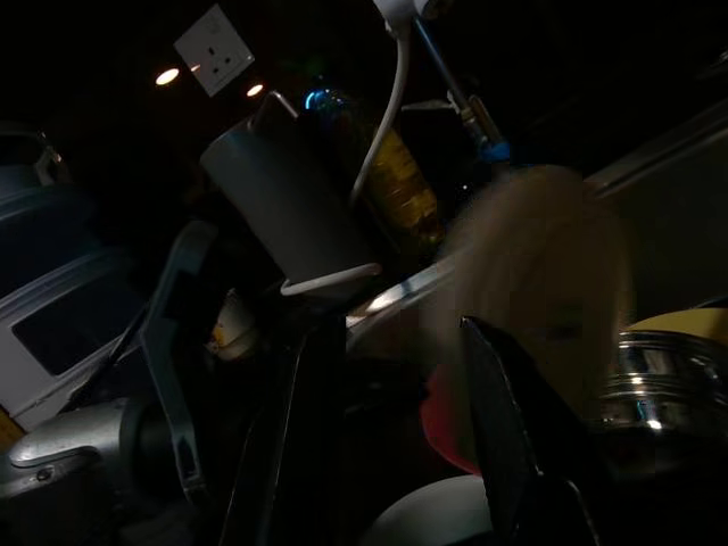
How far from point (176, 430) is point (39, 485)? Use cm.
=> 6 cm.
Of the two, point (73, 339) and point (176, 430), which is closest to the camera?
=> Point (176, 430).
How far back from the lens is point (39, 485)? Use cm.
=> 20 cm.
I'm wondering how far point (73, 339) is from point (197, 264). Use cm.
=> 43 cm.
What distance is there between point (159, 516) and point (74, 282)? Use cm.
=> 40 cm.
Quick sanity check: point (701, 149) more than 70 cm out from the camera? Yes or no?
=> No.
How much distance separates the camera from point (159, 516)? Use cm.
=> 21 cm.
